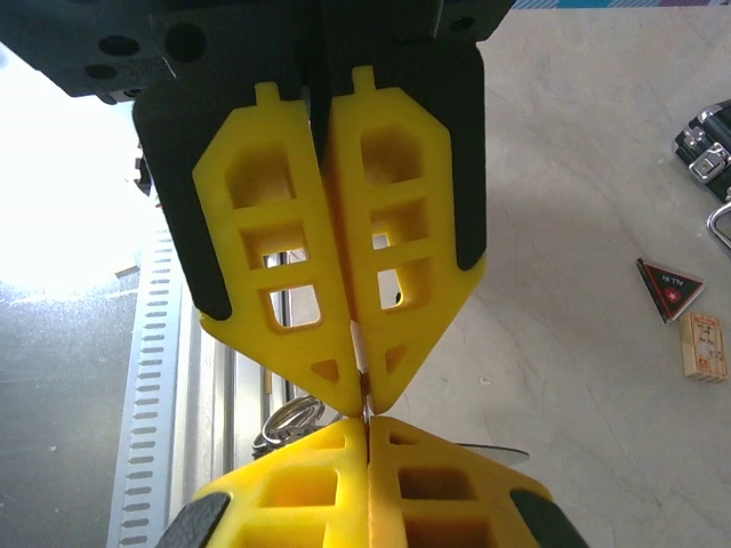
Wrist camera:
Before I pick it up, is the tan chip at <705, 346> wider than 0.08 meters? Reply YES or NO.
NO
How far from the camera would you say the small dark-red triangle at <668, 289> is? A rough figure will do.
approximately 0.43 meters
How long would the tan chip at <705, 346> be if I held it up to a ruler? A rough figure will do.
approximately 0.06 meters
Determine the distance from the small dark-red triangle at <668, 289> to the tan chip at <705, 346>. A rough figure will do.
approximately 0.06 meters
